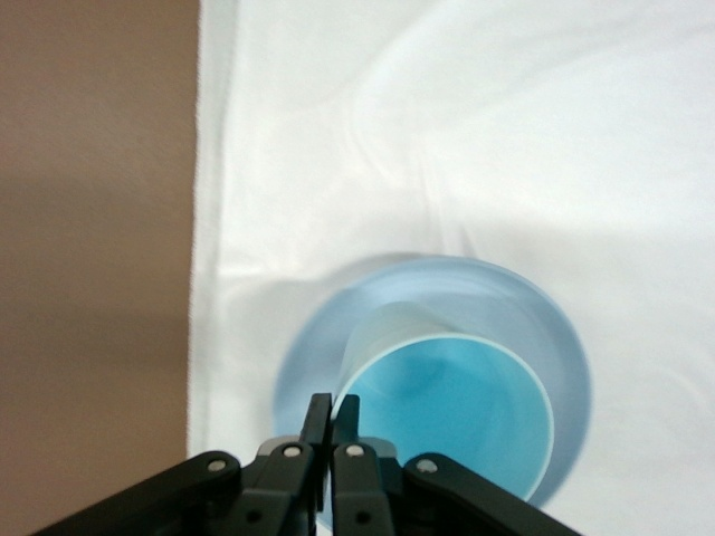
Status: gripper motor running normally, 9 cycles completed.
Estimate how far the blue cup at (x=446, y=408) lies from point (x=68, y=459) in the physical scene. Measure in mm. Answer: 243
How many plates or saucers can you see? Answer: Just one
depth from camera for the blue cup at (x=446, y=408)
Measure in mm. Answer: 239
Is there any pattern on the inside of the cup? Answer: No, the inside of the cup looks plain blue with no printed pattern.
I'd like the distance from the camera to point (x=602, y=232). Measure in mm. Answer: 274
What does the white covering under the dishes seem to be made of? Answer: Fabric, probably cloth
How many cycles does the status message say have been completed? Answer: The status message says 9 cycles have been completed.
